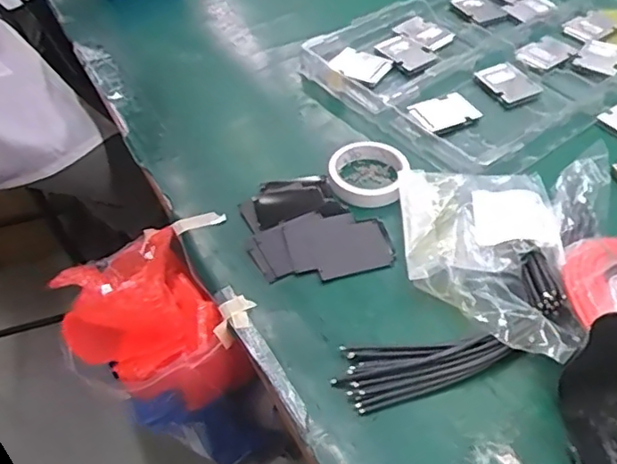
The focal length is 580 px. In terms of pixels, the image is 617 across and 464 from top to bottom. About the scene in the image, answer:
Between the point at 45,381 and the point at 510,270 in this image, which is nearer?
the point at 510,270

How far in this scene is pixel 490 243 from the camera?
1.851 ft

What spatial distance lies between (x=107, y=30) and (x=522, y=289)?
2.558 ft

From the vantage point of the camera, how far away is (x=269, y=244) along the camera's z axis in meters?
0.62

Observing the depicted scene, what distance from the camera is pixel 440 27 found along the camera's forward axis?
90.3cm

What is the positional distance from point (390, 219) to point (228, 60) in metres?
0.39

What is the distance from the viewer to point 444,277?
22.33 inches

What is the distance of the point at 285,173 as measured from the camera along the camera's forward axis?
721 mm

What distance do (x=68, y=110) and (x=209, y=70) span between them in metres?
0.22

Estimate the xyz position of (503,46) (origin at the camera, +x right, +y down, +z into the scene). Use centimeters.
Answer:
(28.2, -26.8, 84.2)

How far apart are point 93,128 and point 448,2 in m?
0.60

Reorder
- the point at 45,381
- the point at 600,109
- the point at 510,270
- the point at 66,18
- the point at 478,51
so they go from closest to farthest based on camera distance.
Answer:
1. the point at 510,270
2. the point at 600,109
3. the point at 478,51
4. the point at 66,18
5. the point at 45,381

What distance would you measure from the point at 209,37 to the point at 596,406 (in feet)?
2.42

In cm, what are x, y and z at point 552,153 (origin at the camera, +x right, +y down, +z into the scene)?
(29.9, -9.6, 71.3)

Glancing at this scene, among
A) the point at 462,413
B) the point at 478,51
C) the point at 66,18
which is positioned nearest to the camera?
the point at 462,413

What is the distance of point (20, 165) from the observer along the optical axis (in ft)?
2.79

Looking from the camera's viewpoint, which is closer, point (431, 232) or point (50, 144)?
point (431, 232)

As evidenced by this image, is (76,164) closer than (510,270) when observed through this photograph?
No

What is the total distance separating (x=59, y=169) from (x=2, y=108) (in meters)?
0.11

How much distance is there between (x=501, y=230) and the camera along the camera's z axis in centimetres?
56.9

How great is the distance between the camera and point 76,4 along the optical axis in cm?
101.7

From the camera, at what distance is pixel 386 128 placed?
0.75 metres

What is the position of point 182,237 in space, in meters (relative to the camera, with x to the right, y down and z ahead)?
(-0.139, 0.006, 0.640)
